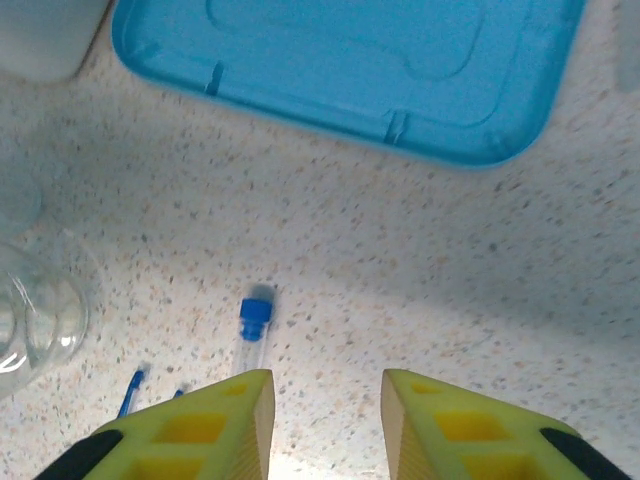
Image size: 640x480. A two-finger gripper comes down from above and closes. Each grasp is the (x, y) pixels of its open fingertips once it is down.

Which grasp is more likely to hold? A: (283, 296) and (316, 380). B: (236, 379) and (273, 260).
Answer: B

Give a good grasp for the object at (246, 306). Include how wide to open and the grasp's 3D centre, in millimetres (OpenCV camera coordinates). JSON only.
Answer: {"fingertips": [[224, 317], [291, 322]], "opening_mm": 36, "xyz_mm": [-33, 40, 205]}

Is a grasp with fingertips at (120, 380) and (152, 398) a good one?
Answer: Yes

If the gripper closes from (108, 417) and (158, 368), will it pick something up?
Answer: No

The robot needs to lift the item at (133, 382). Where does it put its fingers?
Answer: [[115, 379], [156, 401]]

